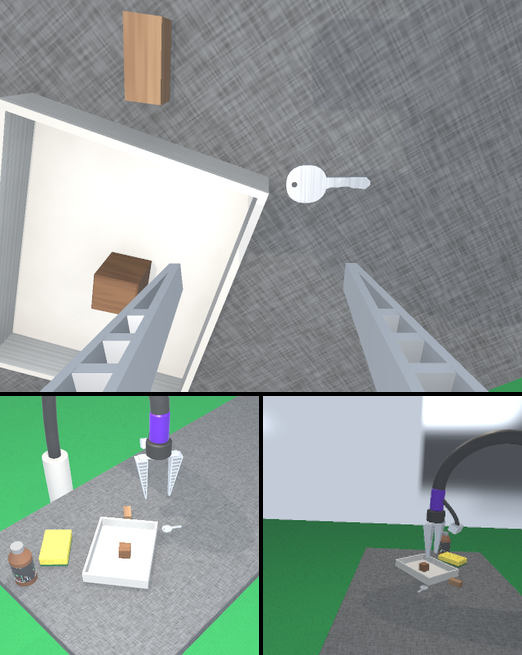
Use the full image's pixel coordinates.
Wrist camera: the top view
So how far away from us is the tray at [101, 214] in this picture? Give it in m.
It's about 0.240 metres away.
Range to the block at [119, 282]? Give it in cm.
The depth is 22.6 centimetres.
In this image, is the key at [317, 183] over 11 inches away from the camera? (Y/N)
N
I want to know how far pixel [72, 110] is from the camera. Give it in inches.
It's 8.2 inches away.
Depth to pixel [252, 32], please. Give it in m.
Looks like 0.196 metres.
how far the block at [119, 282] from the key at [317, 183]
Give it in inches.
Around 5.9 inches, point to point.
